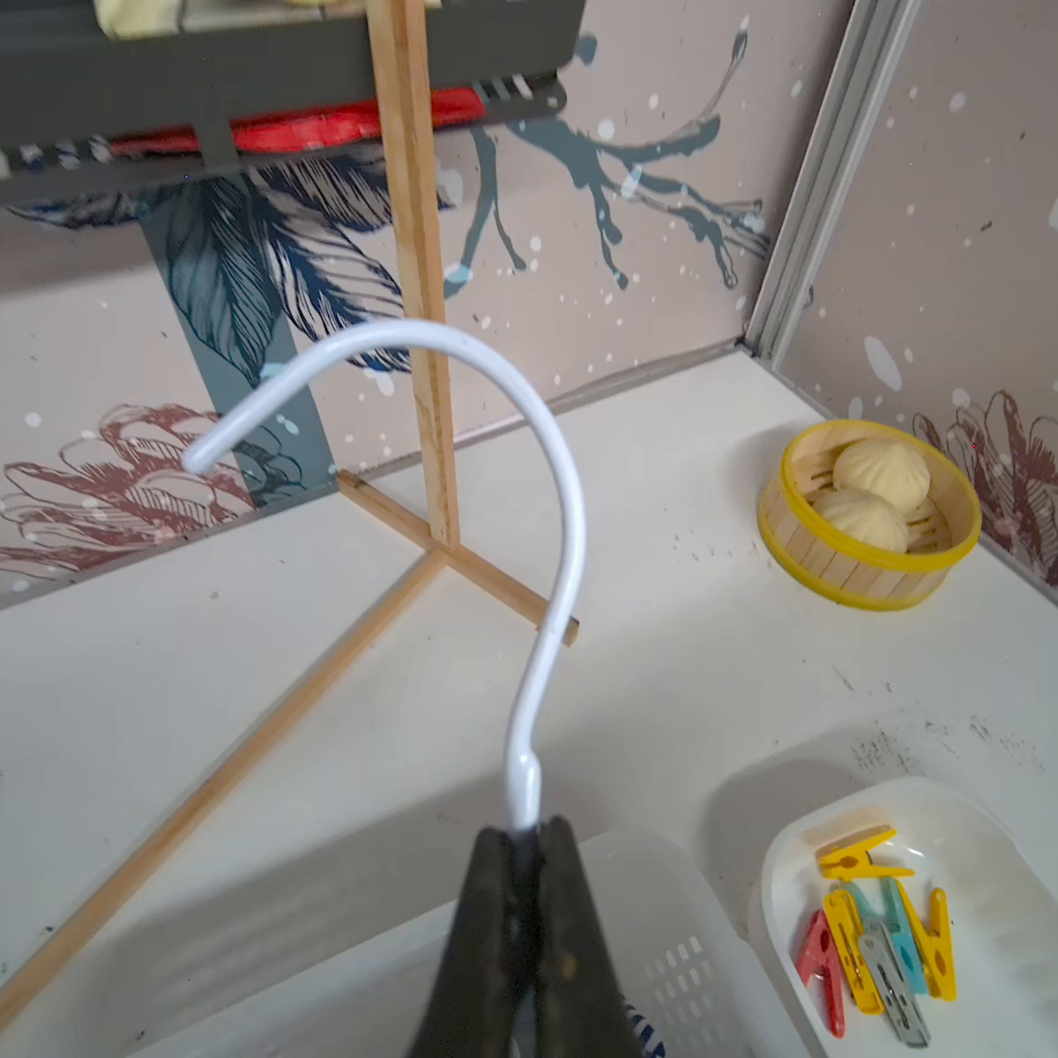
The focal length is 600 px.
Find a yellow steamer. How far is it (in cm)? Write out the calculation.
Location: (853, 594)
Edge pixels: (825, 597), (913, 437)
Apparent size = sqrt((913 - 825)^2 + (597 - 437)^2) = 183 px
Physical size: about 16.2 cm
Depth = focal length * physical size / apparent size = 600 * 16.2 / 183 = 53.1 cm
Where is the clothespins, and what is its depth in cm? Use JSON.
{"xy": [874, 936], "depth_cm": 34.6}
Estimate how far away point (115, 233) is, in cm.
43.0
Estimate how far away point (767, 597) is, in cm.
52.1
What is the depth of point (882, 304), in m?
0.650
